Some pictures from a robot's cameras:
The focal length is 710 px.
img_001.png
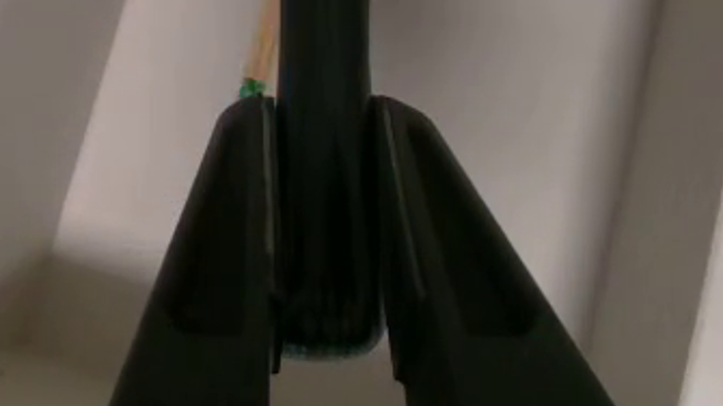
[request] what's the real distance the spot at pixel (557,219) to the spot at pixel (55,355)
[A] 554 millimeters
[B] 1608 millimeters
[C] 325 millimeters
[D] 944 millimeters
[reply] C
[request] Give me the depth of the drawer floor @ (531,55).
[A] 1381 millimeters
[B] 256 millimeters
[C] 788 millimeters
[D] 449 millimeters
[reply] D
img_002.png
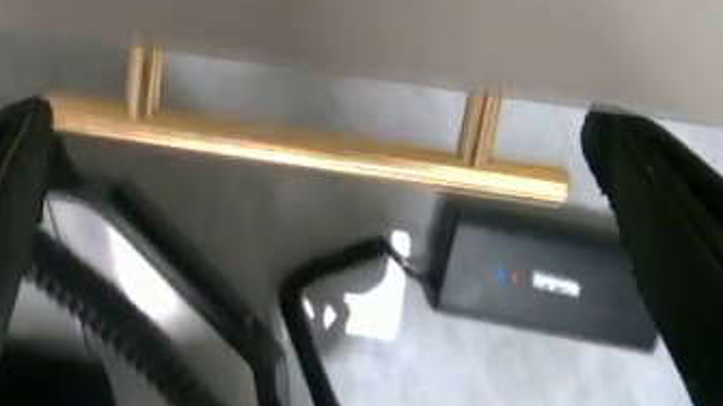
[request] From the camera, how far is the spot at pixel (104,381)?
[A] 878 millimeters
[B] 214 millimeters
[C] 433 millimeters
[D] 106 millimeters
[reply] C
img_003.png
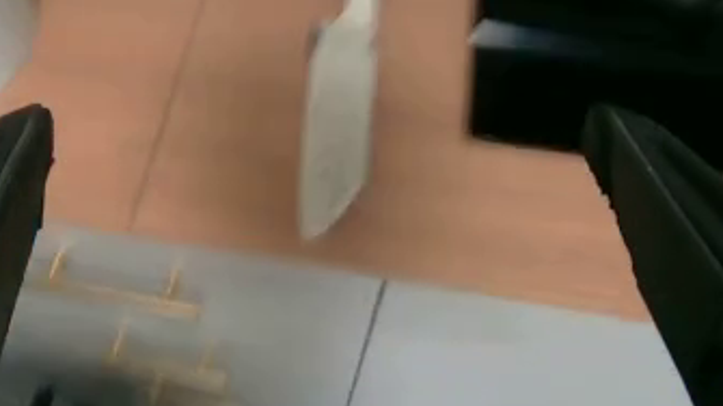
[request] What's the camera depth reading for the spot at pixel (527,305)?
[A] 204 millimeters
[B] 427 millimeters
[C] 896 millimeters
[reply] B
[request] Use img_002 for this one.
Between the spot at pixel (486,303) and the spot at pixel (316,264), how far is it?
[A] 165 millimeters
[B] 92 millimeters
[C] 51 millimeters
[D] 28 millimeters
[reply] A
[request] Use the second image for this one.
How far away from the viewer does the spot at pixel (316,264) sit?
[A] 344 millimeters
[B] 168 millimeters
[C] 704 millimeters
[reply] C
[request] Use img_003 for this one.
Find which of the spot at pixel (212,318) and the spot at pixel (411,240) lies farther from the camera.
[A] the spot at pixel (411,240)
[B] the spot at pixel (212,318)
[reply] B
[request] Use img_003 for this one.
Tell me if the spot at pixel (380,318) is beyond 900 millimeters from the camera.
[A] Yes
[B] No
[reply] B
